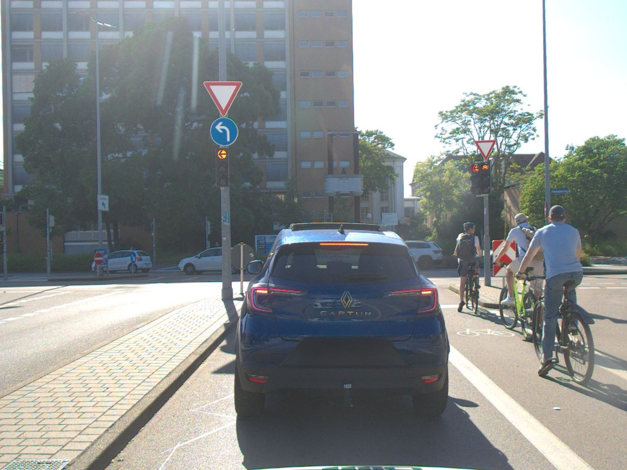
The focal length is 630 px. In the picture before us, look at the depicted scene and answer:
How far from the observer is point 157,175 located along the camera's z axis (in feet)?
170

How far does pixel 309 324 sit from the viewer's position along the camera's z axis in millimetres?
4885

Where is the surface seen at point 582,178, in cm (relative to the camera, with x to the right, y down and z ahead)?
(1801, -358, 4163)

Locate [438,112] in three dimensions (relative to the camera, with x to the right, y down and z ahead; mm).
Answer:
(13580, -12724, 68129)

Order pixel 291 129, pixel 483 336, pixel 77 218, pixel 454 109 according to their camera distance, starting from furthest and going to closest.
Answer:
pixel 291 129 → pixel 454 109 → pixel 77 218 → pixel 483 336

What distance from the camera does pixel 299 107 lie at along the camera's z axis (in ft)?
261

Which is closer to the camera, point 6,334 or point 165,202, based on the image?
point 6,334

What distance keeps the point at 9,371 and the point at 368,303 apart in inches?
186

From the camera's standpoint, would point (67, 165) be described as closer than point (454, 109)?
Yes

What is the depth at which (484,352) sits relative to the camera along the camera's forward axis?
8.26 m

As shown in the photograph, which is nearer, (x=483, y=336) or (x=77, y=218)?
(x=483, y=336)

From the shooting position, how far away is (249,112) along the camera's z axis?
5424cm

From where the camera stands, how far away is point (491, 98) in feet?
220

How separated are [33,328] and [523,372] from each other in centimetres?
831

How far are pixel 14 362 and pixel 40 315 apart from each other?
18.7 ft

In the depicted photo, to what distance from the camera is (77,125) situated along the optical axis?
5118 centimetres

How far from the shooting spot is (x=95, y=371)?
6.63m

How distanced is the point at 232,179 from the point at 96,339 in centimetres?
4490

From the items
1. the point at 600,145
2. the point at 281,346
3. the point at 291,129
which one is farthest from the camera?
the point at 291,129

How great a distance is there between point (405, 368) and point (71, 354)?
527 centimetres

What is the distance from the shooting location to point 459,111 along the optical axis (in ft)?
215

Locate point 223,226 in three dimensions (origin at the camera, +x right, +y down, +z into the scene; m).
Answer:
(-7.51, -0.63, 53.32)

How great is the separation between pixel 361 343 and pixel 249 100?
52.3 m
